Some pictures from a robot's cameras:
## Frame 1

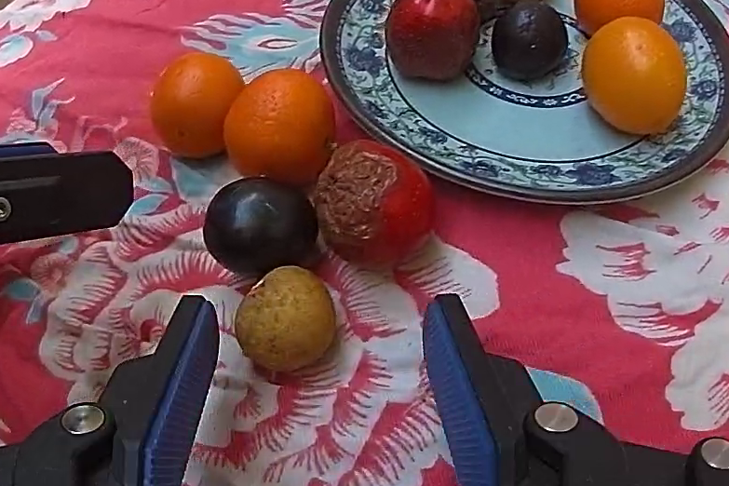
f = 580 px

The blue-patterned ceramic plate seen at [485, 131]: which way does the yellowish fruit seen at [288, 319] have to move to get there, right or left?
Right.
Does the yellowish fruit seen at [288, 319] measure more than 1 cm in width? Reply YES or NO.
YES.
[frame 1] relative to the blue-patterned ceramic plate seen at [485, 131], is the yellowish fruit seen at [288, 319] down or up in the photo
Down.
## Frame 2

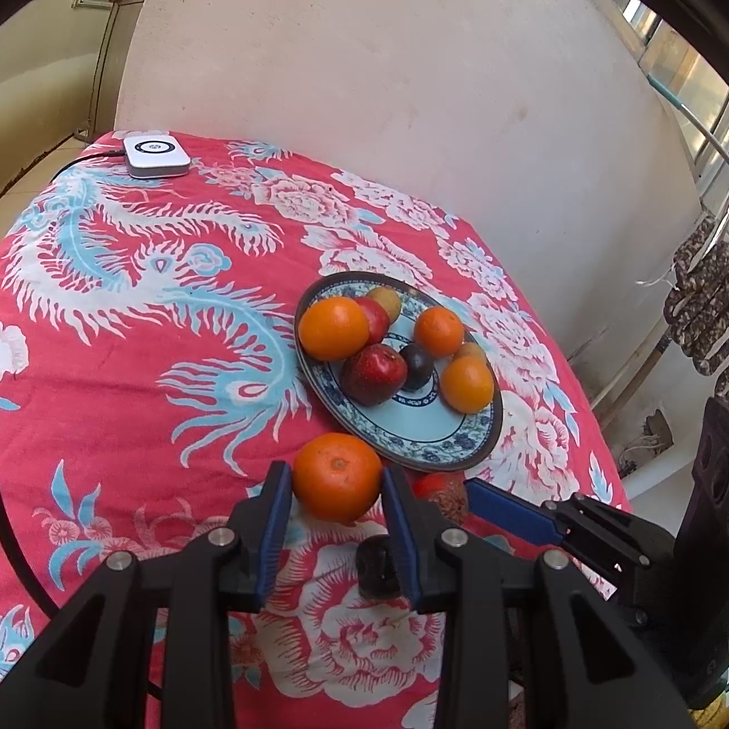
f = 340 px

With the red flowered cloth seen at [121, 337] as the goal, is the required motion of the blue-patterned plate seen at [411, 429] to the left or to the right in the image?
Left.
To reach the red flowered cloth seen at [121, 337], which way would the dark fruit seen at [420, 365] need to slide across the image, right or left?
Left.
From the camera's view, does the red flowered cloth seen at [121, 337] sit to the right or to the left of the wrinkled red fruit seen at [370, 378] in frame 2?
Left.
